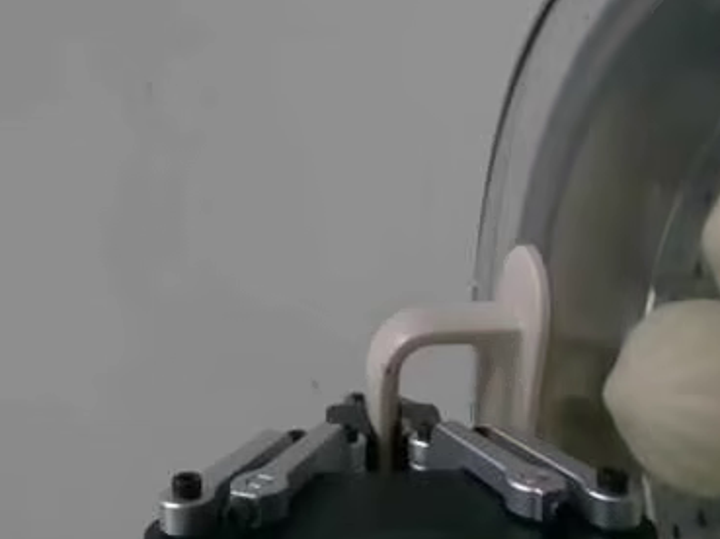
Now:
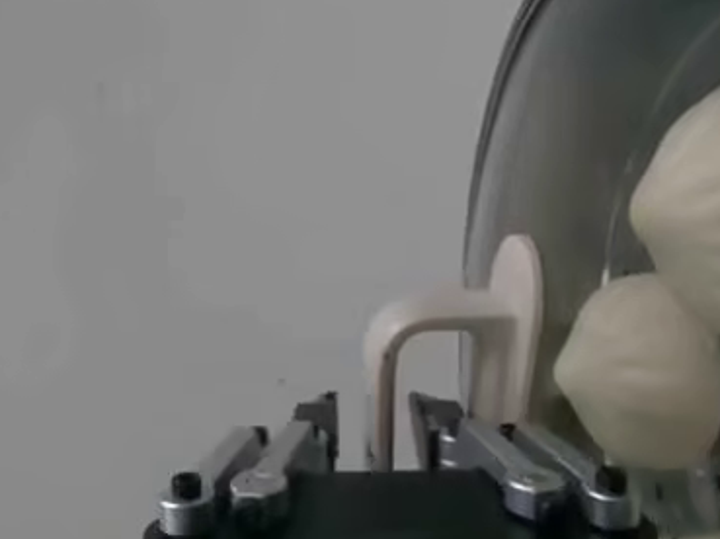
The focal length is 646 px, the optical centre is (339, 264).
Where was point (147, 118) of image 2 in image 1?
[202, 118]
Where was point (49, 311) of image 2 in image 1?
[95, 303]
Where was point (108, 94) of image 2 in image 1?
[166, 94]
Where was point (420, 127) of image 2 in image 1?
[471, 142]
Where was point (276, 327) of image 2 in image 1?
[316, 331]
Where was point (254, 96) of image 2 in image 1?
[309, 103]
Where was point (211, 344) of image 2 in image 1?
[251, 345]
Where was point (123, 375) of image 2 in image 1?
[163, 371]
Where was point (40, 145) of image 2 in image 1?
[96, 140]
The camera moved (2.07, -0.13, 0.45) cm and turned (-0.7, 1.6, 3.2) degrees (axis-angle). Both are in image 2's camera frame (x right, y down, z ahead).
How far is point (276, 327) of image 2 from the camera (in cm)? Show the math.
Match in image 1: (316, 331)
Lens distortion: small
With the camera's turn undone = (316, 331) rotated by (0.7, -1.6, -3.2) degrees = (302, 325)
Disparity in x = 302 − 276 = 26 px
Pixels from centre = 302 − 339 = -37 px
Depth = (focal length × move right − pixels from centre × move ahead) ÷ disparity = (646 × 2.07 − (-37) × 0.45) ÷ 26 = (1337.22 − (-16.65)) ÷ 26 = 1353.87 ÷ 26 = 52.1 cm
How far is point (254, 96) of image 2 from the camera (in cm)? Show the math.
Match in image 1: (309, 103)
Lens distortion: small
With the camera's turn undone = (309, 103) rotated by (0.7, -1.6, -3.2) degrees = (282, 97)
Disparity in x = 282 − 254 = 28 px
Pixels from centre = 282 − 339 = -57 px
Depth = (focal length × move right − pixels from centre × move ahead) ÷ disparity = (646 × 2.07 − (-57) × 0.45) ÷ 28 = (1337.22 − (-25.65)) ÷ 28 = 1362.87 ÷ 28 = 48.7 cm
